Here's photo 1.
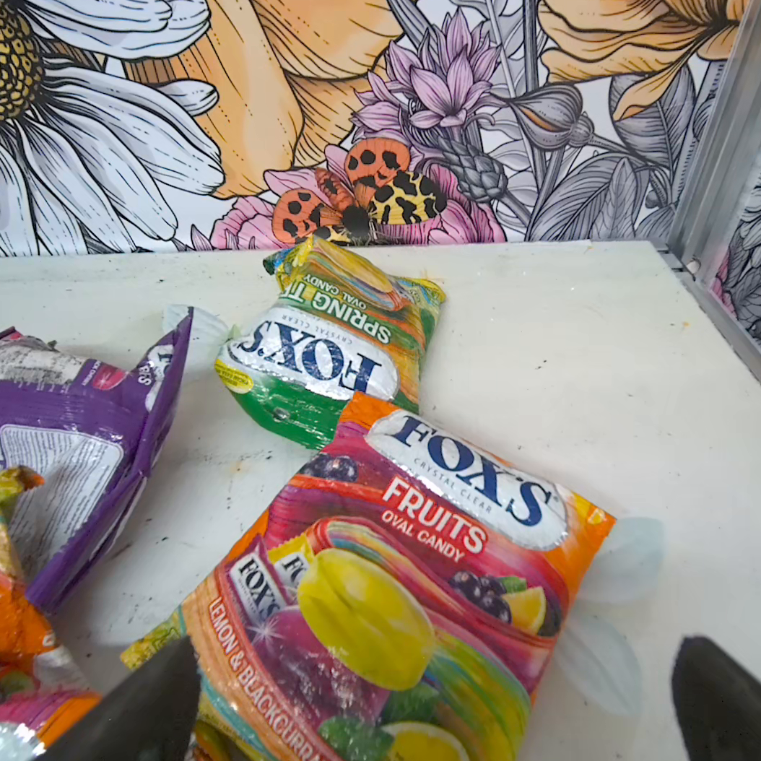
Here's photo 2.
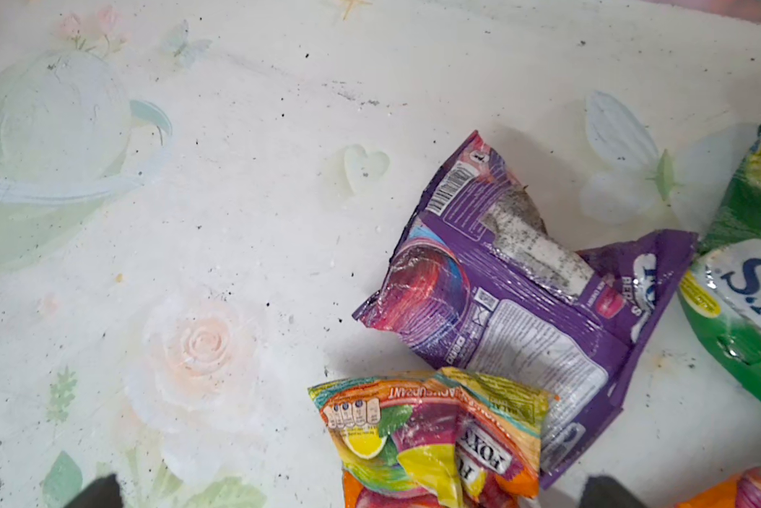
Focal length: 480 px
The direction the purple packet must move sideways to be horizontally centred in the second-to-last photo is right.
